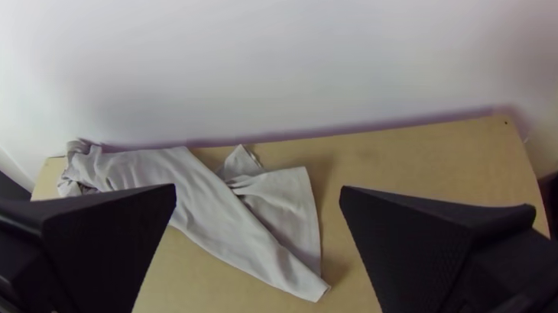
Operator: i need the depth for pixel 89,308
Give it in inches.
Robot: 1.9 in.
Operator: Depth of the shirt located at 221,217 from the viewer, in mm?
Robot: Estimated at 393 mm.
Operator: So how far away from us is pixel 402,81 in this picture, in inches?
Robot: The depth is 14.6 in.
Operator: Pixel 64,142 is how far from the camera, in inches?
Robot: The camera is 20.1 in from pixel 64,142.
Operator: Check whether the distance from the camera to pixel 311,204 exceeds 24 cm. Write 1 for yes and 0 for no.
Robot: 1
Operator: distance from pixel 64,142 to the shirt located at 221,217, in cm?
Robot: Just about 48.9 cm.
